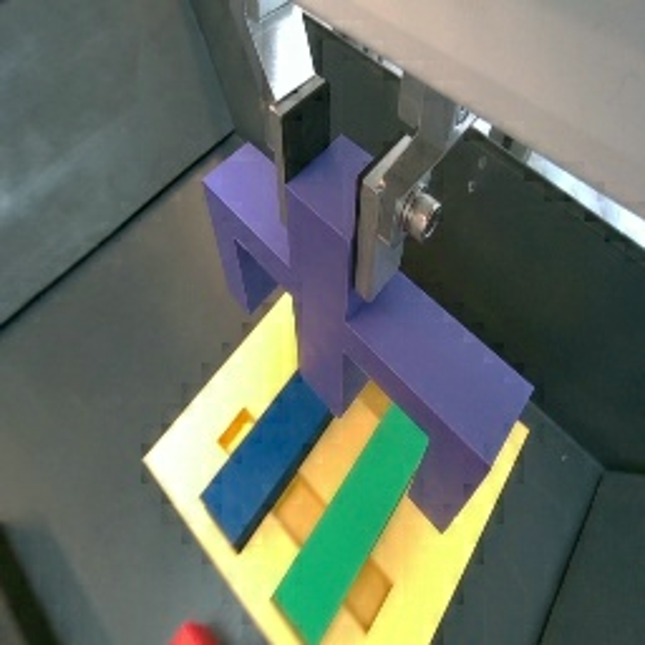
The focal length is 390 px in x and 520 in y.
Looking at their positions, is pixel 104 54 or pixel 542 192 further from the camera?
pixel 104 54

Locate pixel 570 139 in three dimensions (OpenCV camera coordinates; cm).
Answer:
(4.0, -2.2, 6.2)

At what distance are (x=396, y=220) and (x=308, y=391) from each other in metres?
0.21

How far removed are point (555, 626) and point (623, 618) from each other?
4.6 centimetres

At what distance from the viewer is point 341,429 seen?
1.087 feet

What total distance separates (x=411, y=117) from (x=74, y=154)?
46.7 cm

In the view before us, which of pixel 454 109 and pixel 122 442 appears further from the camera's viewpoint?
pixel 122 442

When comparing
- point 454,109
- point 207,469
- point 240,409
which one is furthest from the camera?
point 240,409

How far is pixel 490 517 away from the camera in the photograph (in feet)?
1.17

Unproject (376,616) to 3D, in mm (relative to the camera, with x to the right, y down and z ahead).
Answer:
(44, 159, 280)

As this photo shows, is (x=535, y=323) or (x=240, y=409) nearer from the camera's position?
(x=240, y=409)

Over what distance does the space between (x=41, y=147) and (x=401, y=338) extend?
46.9 centimetres

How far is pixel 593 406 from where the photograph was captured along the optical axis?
0.36 m

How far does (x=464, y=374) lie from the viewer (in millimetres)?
144

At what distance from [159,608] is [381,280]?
0.31 metres

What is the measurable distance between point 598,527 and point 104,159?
0.59 m

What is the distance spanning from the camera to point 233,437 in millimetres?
347

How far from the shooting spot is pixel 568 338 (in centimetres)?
35.5

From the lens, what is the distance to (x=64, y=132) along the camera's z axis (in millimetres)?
446

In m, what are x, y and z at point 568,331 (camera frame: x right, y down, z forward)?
(0.228, 0.006, 0.352)

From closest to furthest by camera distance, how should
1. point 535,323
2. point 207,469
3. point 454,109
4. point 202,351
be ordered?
point 454,109
point 207,469
point 535,323
point 202,351

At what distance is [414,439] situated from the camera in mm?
303

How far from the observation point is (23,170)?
0.43 meters
